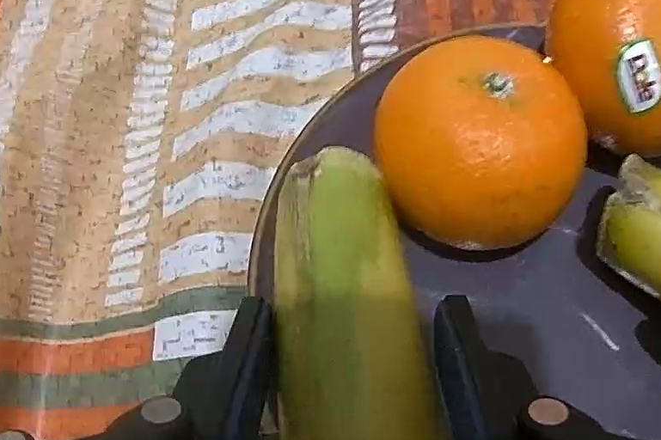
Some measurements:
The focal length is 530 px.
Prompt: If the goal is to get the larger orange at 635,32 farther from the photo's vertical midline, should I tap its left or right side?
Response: Left

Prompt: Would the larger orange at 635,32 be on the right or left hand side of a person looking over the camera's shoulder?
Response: Right

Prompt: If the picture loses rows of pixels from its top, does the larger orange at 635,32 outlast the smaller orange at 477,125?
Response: No

